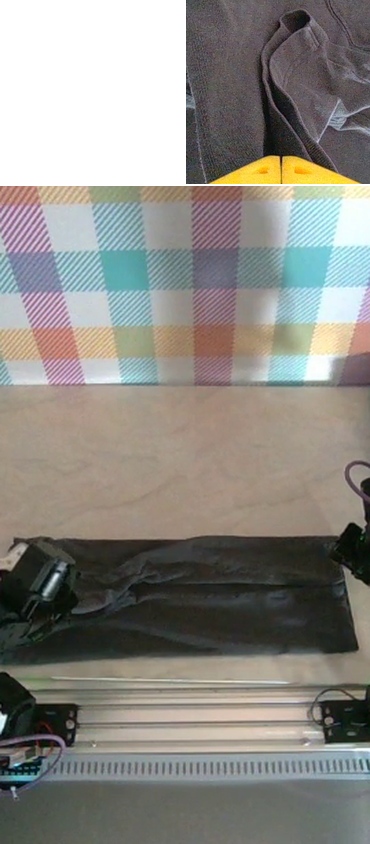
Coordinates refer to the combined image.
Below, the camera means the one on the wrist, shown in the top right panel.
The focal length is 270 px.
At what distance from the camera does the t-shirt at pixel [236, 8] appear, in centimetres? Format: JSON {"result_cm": 16.7}
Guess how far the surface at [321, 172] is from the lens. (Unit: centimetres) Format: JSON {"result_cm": 7.9}
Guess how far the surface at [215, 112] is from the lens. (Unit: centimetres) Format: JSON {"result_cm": 12.2}
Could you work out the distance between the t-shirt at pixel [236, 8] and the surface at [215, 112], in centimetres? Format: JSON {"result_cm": 7.7}
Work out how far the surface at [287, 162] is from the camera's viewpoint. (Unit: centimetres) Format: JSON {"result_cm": 8.5}
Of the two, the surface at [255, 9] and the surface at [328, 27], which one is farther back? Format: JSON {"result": "surface at [328, 27]"}
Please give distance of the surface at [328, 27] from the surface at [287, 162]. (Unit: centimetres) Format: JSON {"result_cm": 16.6}
